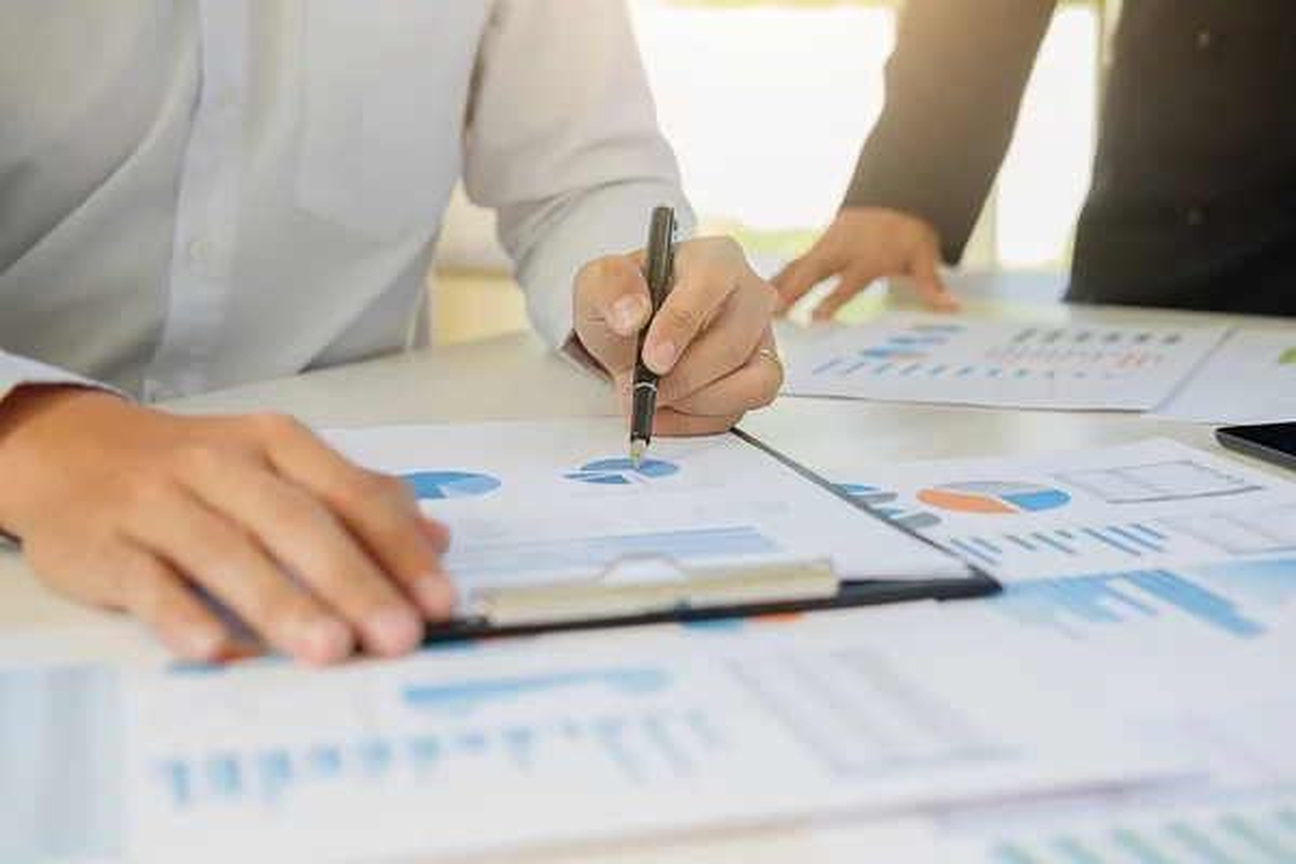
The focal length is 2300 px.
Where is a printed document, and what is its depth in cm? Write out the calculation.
Position in the image: (625, 504)
Endpoints: (327, 435), (966, 569)
Span in pixels = sqrt((966 - 327)^2 + (569 - 435)^2) = 653 px
True span ≈ 25.5 cm
Depth = focal length * true span / span in pixels = 2300 * 25.5 / 653 = 89.8 cm
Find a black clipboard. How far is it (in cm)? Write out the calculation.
Position in the image: (748, 608)
Endpoints: (424, 638), (986, 573)
Span in pixels = sqrt((986 - 424)^2 + (638 - 573)^2) = 566 px
True span ≈ 19.6 cm
Depth = focal length * true span / span in pixels = 2300 * 19.6 / 566 = 79.6 cm
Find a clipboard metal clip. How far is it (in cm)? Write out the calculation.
Position in the image: (657, 588)
Endpoints: (471, 605), (834, 571)
Span in pixels = sqrt((834 - 471)^2 + (605 - 571)^2) = 365 px
True span ≈ 12.4 cm
Depth = focal length * true span / span in pixels = 2300 * 12.4 / 365 = 78.1 cm
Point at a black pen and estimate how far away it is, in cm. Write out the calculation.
Position in the image: (657, 294)
Endpoints: (636, 467), (664, 208)
Span in pixels = sqrt((664 - 636)^2 + (467 - 208)^2) = 261 px
True span ≈ 11.8 cm
Depth = focal length * true span / span in pixels = 2300 * 11.8 / 261 = 104.0 cm
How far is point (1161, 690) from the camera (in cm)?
73.1
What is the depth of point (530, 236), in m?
1.367
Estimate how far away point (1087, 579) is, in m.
0.827
